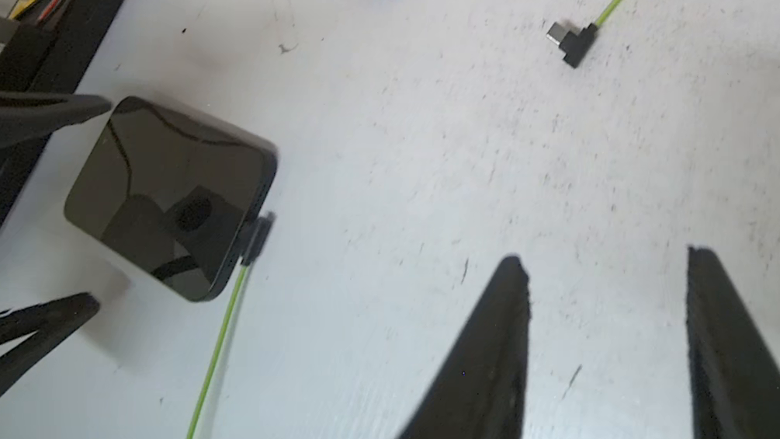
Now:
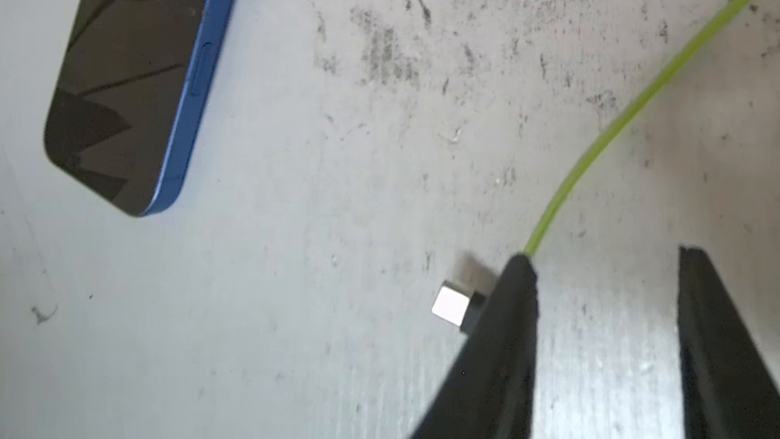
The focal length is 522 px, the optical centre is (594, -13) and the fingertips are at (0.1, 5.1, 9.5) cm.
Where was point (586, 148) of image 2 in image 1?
out of view
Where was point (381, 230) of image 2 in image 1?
[518, 8]
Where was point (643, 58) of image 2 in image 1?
out of view
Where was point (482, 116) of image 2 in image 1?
out of view
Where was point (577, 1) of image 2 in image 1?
out of view
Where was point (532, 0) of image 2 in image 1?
out of view
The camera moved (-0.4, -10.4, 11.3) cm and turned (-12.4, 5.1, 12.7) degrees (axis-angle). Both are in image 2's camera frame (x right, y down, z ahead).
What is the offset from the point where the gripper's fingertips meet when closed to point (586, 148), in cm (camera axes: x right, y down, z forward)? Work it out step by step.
In image 1: out of view, so can't triangulate
Estimated depth ≈ 13.7 cm
Right of the camera ≈ -0.2 cm
Down from the camera ≈ 3.9 cm
From the fingertips = (right, down, depth) - fingertips = (-0.2, 3.9, 13.7) - (0.1, 5.1, 9.5) = (-0.3, -1.2, 4.2) cm
Is that point where the fingertips would close? no
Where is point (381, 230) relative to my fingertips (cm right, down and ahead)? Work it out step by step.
In image 1: (518, 8)
Lens distortion: small
Corrected for the turn = (518, 8) rotated by (12.4, -5.1, -12.7) degrees = (463, -84)
Parallax in y = -84 - 230 = -314 px
Pixels from centre = -84 - (-13) = -71 px
Depth = (focal length × move down - pixels from centre × move ahead) / parallax = (522 × (-10.4) - (-71) × 11.3) / (-314) = (-5428.8 - (-802.3)) / (-314) = -4626.5 / (-314) = 14.7 cm
Right of the camera ≈ -6.0 cm
Down from the camera ≈ 6.4 cm
From the fingertips = (right, down, depth) - fingertips = (-6.0, 6.4, 14.7) - (0.1, 5.1, 9.5) = (-6.1, 1.3, 5.2) cm
Is that point where the fingertips would close? no
